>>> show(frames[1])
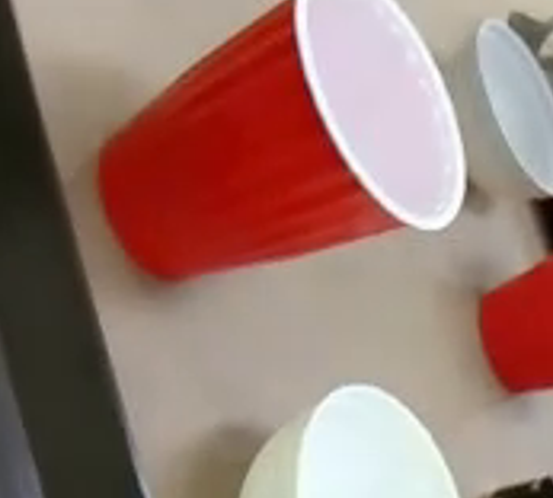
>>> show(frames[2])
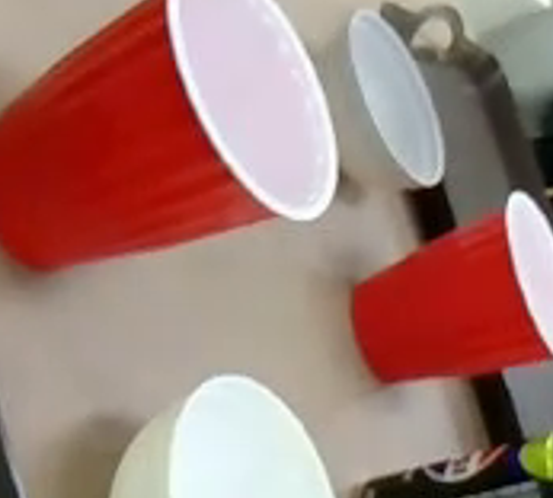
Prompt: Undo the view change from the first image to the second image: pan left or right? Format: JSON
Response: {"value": "left"}

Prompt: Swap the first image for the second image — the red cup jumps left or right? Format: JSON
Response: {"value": "left"}

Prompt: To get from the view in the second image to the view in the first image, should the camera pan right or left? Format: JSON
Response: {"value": "left"}

